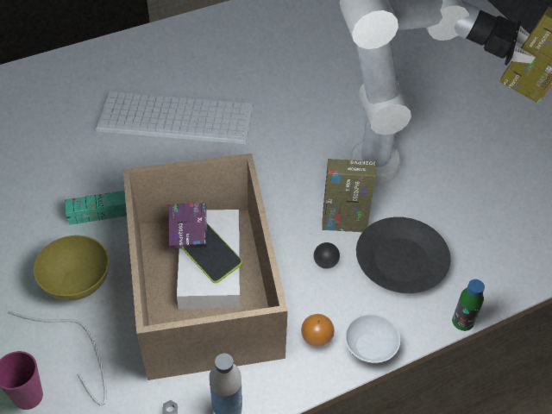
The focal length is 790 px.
d(the box at (348, 195), point (59, 66)) - 88 centimeters
Euclidean distance point (405, 378) to the plate at (403, 254) - 73 centimeters
depth at the bowl at (372, 338) - 152 centimeters
est. distance the bowl at (372, 338) to point (415, 275) - 18 centimeters
camera-to-plate at (403, 254) distance - 165 centimeters
camera-nearest of point (160, 11) and the box at (348, 195) - The box at (348, 195)
